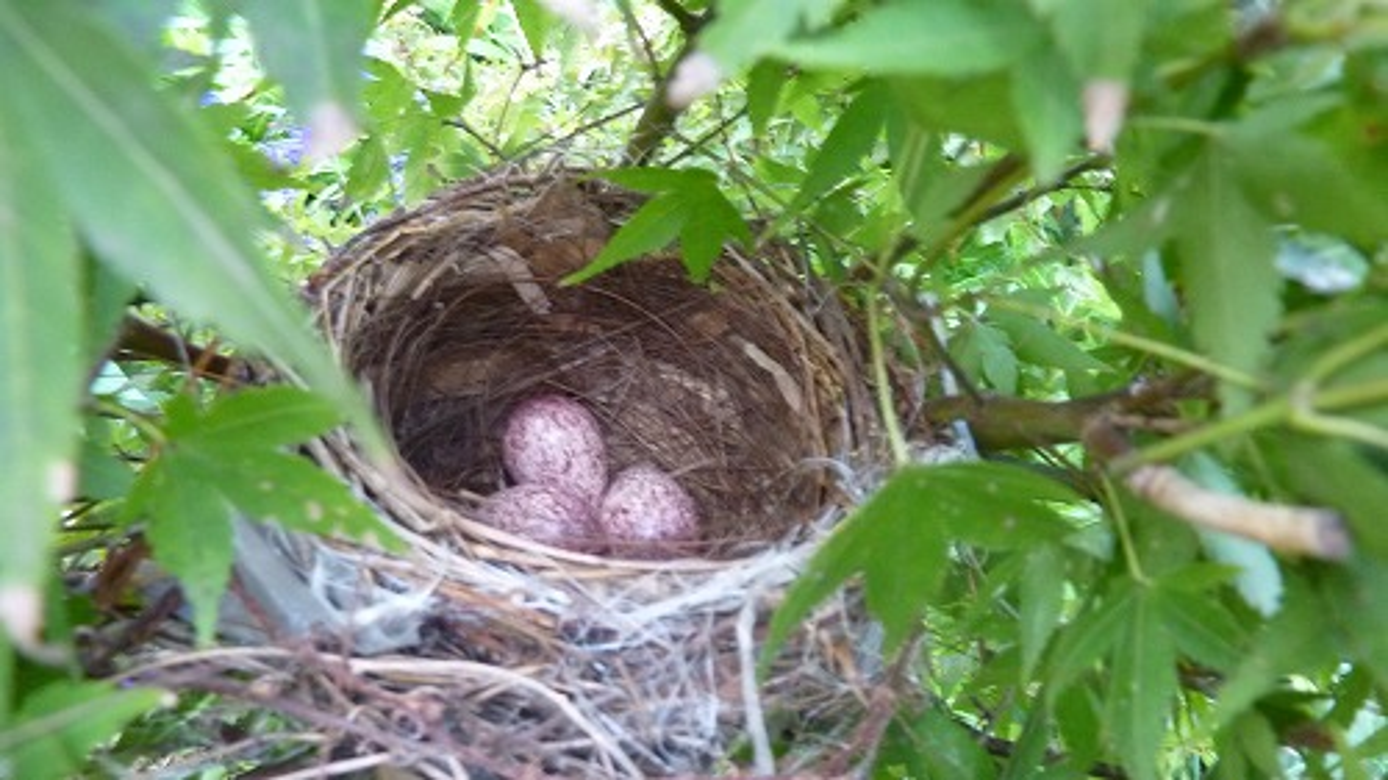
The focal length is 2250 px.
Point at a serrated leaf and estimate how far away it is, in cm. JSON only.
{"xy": [923, 539], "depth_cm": 32.6}
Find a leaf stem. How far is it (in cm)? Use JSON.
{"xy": [884, 381], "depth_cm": 35.6}
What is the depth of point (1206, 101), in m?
0.271
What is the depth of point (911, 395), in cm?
40.5
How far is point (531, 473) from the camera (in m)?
0.516
